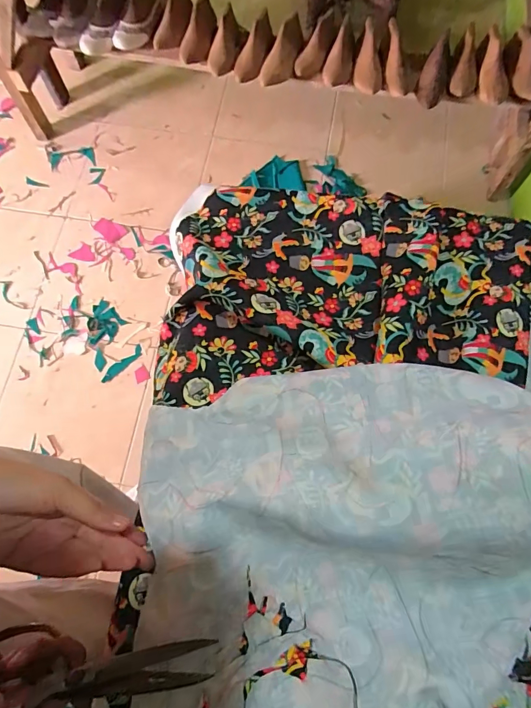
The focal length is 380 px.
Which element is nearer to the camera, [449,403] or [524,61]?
[449,403]

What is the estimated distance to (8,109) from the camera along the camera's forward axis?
1.482 m

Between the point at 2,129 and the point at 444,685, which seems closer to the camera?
the point at 444,685

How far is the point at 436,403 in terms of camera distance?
0.298 metres

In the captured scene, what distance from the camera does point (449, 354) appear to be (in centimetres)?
35.4

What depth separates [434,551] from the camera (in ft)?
0.838

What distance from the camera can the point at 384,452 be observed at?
10.64 inches

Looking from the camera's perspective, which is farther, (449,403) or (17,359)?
(17,359)

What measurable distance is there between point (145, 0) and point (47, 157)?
554mm

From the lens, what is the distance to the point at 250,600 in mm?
282

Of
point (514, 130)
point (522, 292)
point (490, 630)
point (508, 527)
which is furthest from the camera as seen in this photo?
point (514, 130)

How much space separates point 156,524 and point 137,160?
1.404 meters

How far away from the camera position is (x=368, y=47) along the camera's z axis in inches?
45.73

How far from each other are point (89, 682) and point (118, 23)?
147.9 centimetres

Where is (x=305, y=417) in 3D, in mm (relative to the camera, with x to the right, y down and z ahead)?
(34, 55, 306)

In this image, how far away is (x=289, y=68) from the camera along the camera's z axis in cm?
113.9

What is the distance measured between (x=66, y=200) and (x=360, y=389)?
136.6 centimetres

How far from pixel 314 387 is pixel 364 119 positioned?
1.380 meters

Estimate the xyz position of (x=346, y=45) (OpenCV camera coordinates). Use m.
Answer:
(0.228, -0.814, 1.155)

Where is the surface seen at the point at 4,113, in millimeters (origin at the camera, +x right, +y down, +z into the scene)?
(-877, -790, 1485)

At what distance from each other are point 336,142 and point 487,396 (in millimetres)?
1368

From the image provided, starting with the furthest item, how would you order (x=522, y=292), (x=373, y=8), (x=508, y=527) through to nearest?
(x=373, y=8) > (x=522, y=292) > (x=508, y=527)

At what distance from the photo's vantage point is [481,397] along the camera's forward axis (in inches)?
11.61
